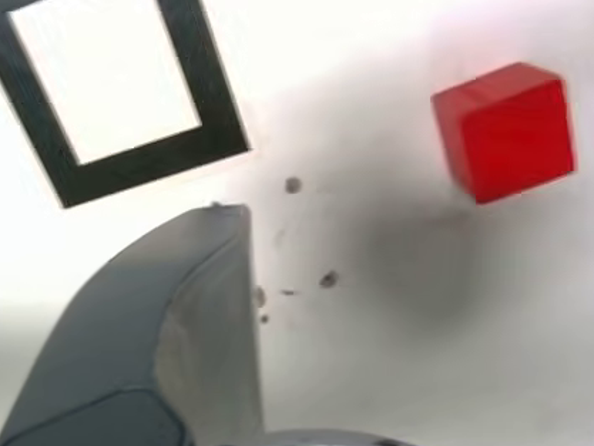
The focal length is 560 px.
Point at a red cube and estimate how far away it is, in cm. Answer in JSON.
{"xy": [502, 120], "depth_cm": 20.8}
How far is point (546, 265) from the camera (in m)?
0.284
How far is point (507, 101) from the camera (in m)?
0.205
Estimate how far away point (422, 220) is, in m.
0.274
